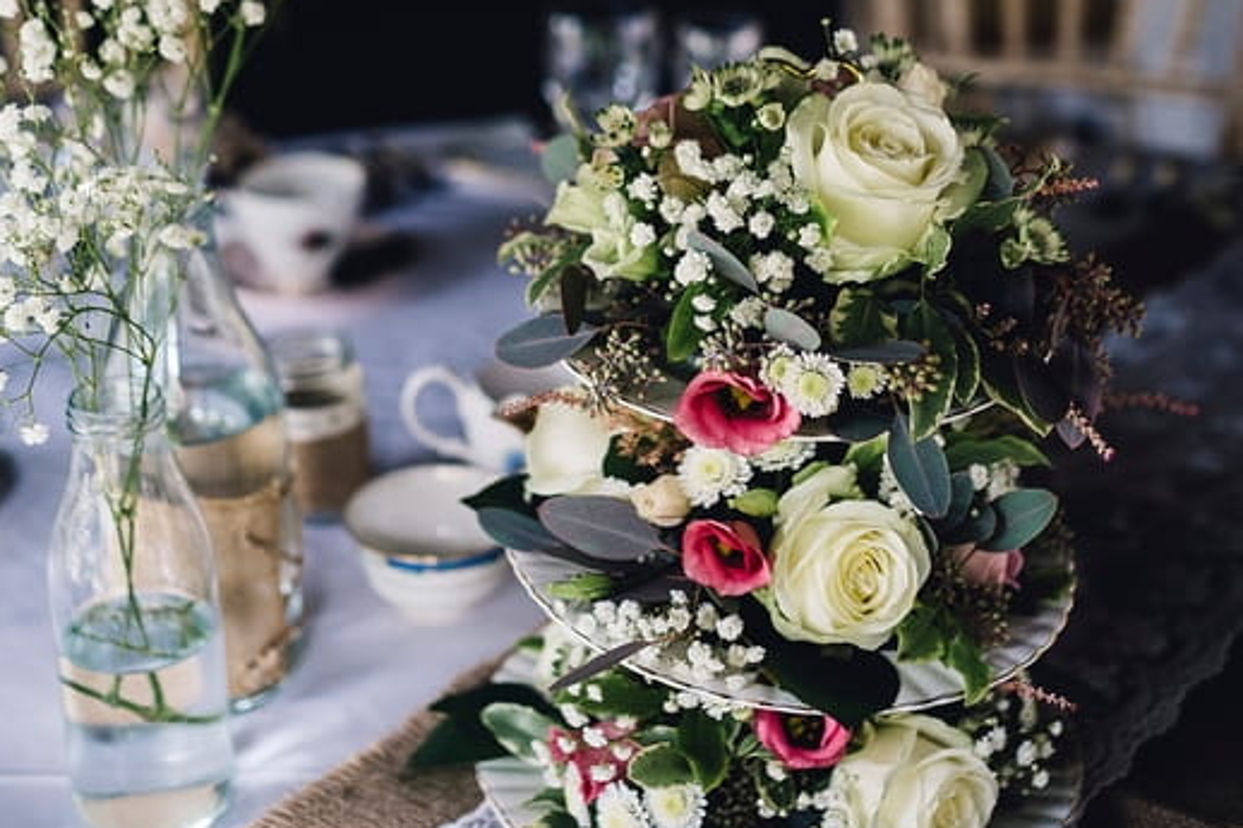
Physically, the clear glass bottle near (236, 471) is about 0.7 feet in length.
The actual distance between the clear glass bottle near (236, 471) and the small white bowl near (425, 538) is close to 0.4 feet.
